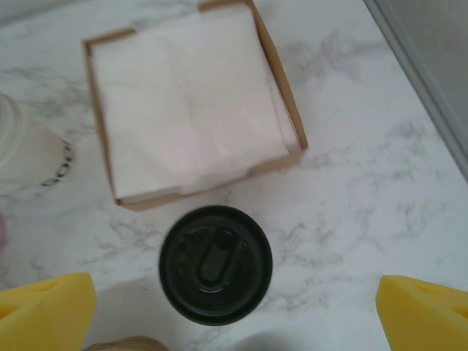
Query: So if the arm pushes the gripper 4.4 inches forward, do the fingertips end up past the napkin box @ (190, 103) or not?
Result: No.
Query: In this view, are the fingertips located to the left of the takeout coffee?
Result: No.
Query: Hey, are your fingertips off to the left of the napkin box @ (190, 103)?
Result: No.
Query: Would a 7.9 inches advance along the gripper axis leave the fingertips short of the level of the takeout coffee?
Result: No.
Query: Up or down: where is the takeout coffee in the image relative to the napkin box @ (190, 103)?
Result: down
